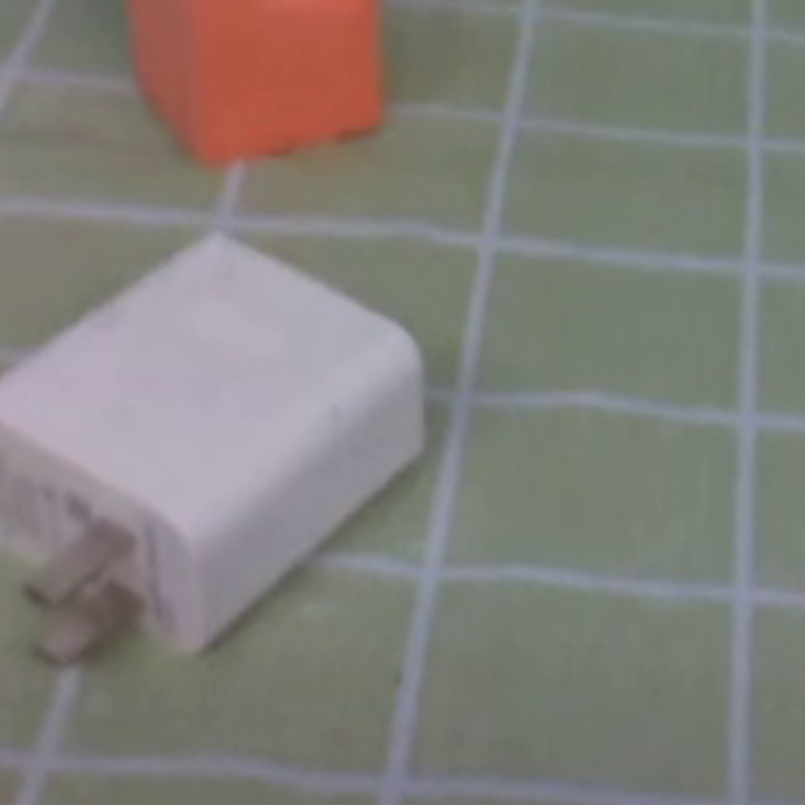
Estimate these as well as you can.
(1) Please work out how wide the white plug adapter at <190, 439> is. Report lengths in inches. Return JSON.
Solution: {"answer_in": 2.5}
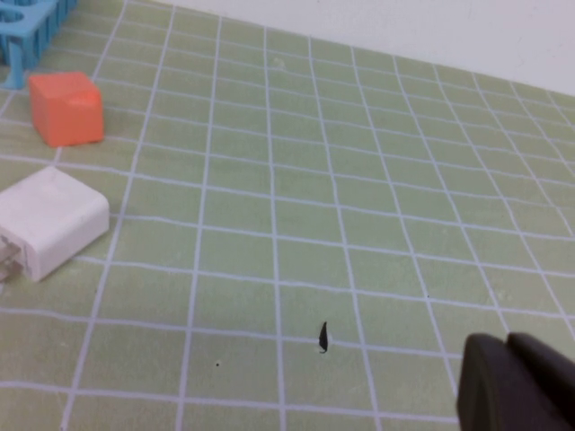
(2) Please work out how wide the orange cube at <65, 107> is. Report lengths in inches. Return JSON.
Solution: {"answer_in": 2.0}
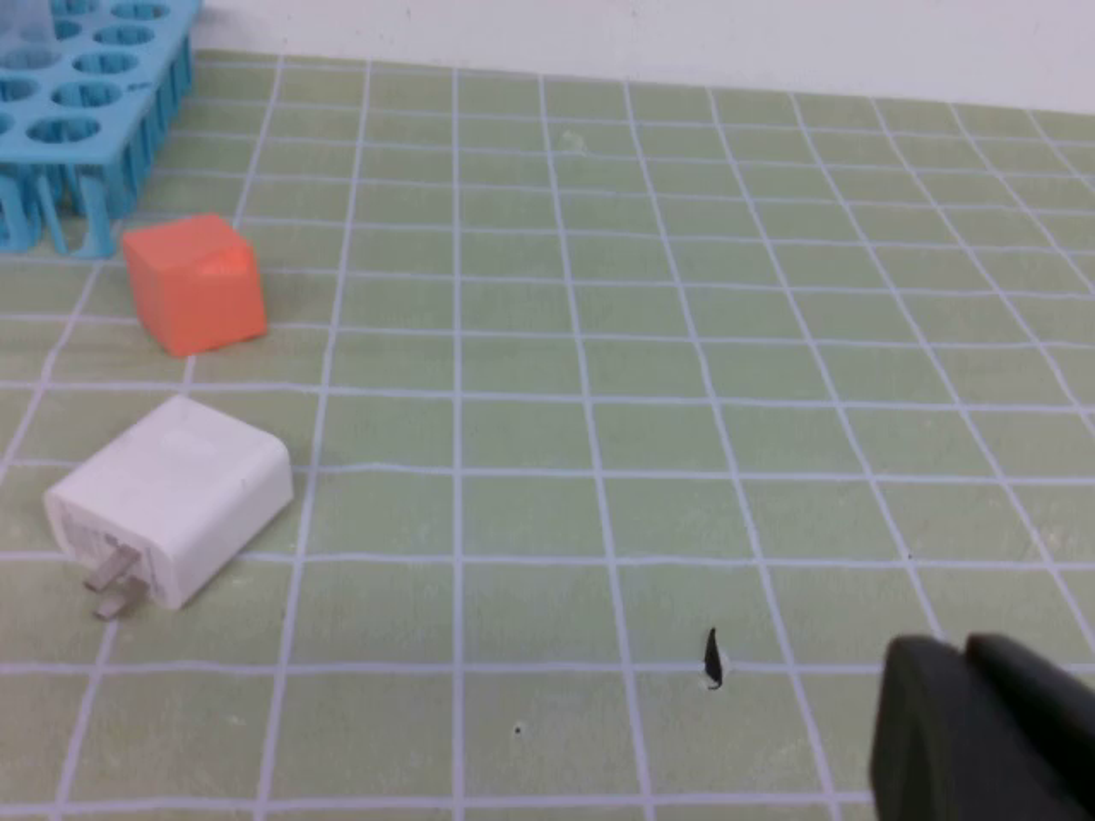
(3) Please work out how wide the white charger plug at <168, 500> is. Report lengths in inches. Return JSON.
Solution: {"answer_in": 2.5}
